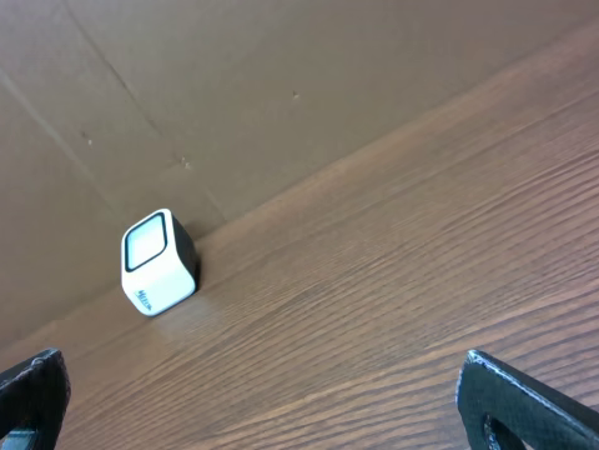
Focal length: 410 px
further back: the scanner at pixel (159, 261) or pixel (522, 414): scanner at pixel (159, 261)
pixel (434, 431) or pixel (81, 235) farther away: pixel (81, 235)
the brown cardboard wall at pixel (53, 101) depth from viewpoint (inches): 22
estimated depth of pixel (220, 254) (inches): 23
the scanner at pixel (159, 261) to the brown cardboard wall at pixel (53, 101) straight line (inches): 11
camera-to-pixel (539, 364) distance (inches): 10
sensor-to-pixel (451, 143) distance (inches): 19
distance from pixel (434, 431) to pixel (81, 235) (inches): 24
